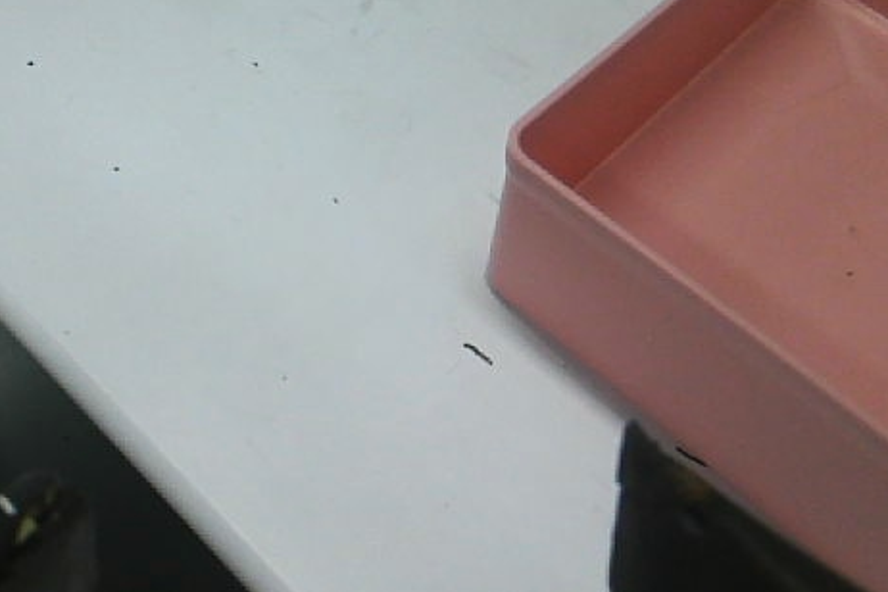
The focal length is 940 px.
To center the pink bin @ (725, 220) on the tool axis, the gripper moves 7.3 inches to the right and 2.5 inches down.
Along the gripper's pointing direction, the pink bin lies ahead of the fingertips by 13.4 inches.
